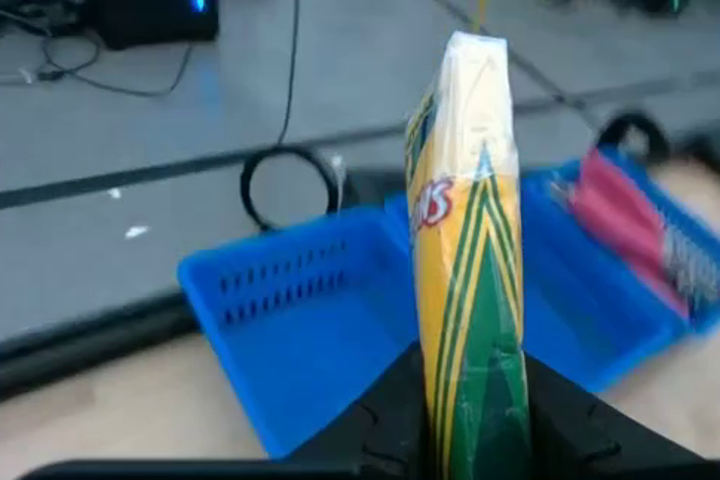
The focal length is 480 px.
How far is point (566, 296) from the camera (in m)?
0.33
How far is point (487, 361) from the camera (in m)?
0.07
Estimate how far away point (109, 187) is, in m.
1.41
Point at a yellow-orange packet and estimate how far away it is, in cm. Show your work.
Pixel: (471, 223)
Edges: (417, 287), (522, 282)
Size in the image = √((522 − 417)² + (287 − 282)²) = 105 px
Physical size ≈ 1.8 cm
Distance from the camera = focal length × physical size / size in the image = 480 × 1.8 / 105 = 8.2 cm
